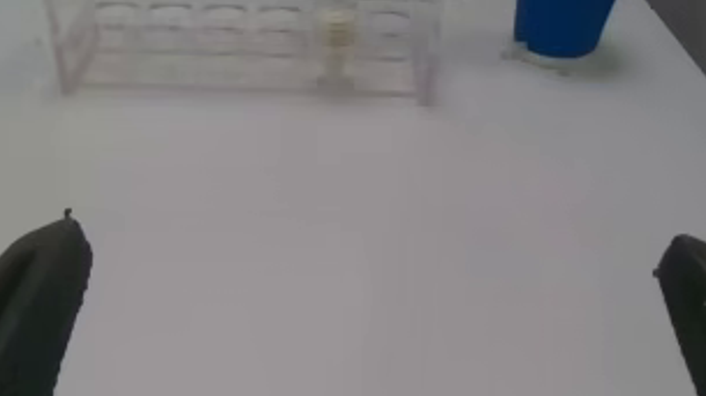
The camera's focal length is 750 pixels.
the camera and the surface at x=579, y=133 less than 30 cm apart?
(A) Yes
(B) No
B

How far off is the surface at x=473, y=123 from whoever took this picture?
(A) 23.9 cm
(B) 47.3 cm
(C) 33.6 cm
(D) 66.5 cm
B

Report the depth value at the surface at x=339, y=376.
(A) 30.5 cm
(B) 42.9 cm
A

Does the gap between the lens and the surface at x=436, y=374 exceed 40 cm?
(A) Yes
(B) No
B

Check which of the surface at x=635, y=110 and the surface at x=443, y=26 is farther from the camera.
(A) the surface at x=635, y=110
(B) the surface at x=443, y=26
B

For the log: distance between the surface at x=473, y=123 and the surface at x=436, y=374?
(A) 44.2 cm
(B) 20.5 cm
(C) 95.3 cm
B

the depth at the surface at x=144, y=56?
(A) 48.8 cm
(B) 87.7 cm
(C) 27.2 cm
A

